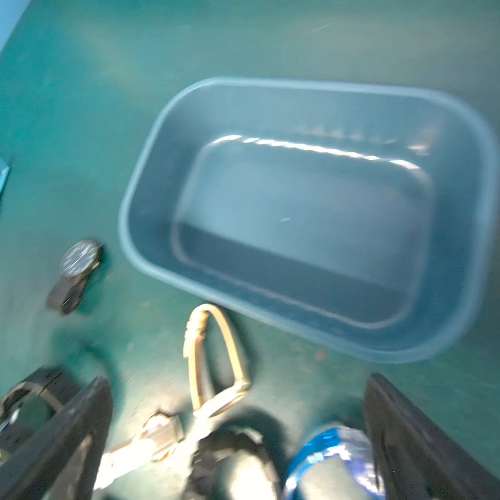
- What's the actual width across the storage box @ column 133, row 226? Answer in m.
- 0.166 meters.
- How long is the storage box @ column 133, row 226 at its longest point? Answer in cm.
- 24.6 centimeters.
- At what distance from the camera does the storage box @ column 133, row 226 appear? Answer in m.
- 0.239 meters.
